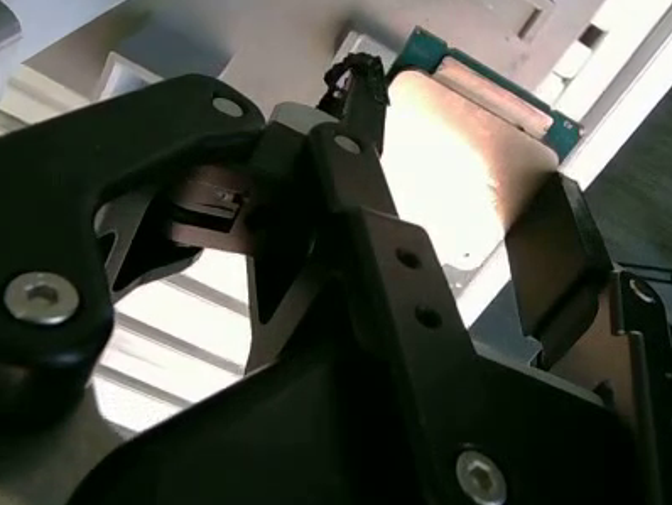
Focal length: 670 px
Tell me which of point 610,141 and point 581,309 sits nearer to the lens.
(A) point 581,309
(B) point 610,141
A
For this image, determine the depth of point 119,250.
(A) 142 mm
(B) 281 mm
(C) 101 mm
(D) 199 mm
C
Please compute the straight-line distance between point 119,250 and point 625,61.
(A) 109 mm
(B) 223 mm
B
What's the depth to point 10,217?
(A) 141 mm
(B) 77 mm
B
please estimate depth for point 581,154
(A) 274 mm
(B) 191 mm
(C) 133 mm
A
